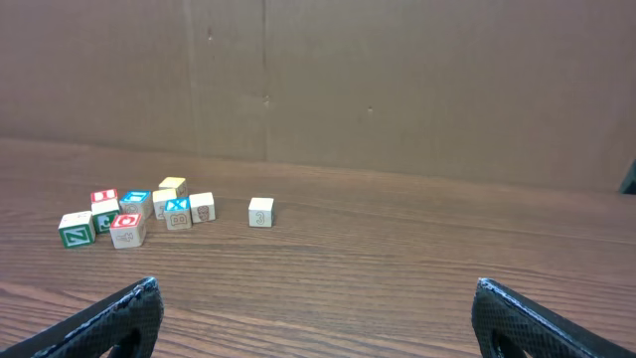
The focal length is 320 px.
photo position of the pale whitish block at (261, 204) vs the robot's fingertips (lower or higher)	higher
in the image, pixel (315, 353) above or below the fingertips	below
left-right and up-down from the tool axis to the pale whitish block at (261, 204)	left 74 millimeters; down 143 millimeters
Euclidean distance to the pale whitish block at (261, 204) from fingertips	349 millimeters
